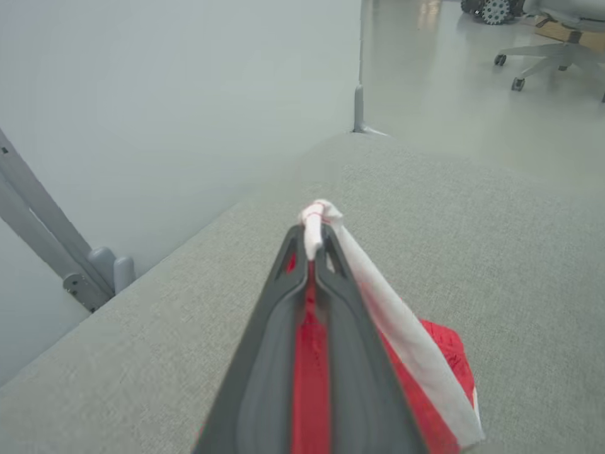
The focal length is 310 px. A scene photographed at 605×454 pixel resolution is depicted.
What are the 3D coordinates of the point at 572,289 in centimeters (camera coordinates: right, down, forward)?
(25.9, 6.0, 28.9)

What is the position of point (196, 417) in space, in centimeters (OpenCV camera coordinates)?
(-7.8, 14.2, 23.0)

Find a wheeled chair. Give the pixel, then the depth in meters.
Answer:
[572, 57], 1.393 meters

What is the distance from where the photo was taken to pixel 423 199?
0.39 meters

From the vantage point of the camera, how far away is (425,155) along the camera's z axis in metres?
0.47

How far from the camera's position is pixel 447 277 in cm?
30.5

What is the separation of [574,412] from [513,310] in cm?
8.4

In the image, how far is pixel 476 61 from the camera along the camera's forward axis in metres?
1.75

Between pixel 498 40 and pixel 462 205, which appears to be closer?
pixel 462 205

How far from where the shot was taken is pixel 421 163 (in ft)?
1.50

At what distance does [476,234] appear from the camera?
0.34 meters

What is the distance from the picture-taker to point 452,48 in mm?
1932

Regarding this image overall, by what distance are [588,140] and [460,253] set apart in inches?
49.41

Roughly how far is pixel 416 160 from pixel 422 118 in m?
1.03

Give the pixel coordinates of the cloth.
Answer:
(402, 341)

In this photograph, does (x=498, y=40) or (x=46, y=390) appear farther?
(x=498, y=40)

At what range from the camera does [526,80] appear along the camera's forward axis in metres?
1.52

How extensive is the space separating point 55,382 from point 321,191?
0.34 m

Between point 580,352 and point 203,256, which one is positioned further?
point 203,256
